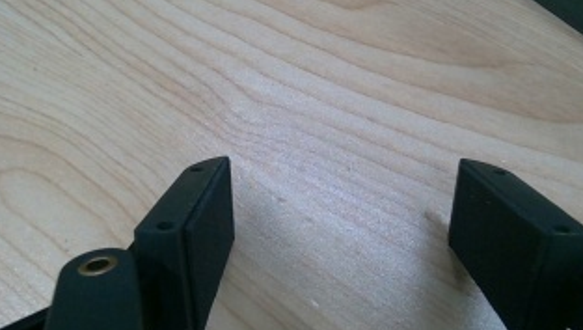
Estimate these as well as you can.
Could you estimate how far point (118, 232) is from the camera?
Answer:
Around 0.110 meters.
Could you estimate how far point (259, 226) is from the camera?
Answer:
Around 0.108 meters.
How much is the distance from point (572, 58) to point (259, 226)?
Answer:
Around 0.120 meters.
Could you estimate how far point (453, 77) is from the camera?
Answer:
Around 0.132 meters.
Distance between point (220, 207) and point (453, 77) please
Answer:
Around 0.091 meters.
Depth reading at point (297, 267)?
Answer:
Around 0.102 meters.
